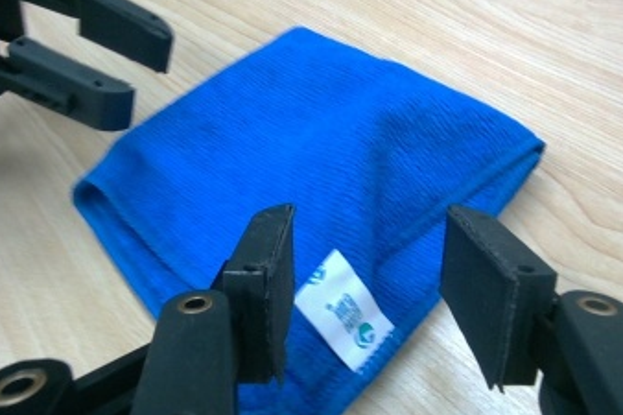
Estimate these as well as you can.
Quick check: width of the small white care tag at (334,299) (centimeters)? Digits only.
2.2
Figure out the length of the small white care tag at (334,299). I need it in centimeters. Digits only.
3.3
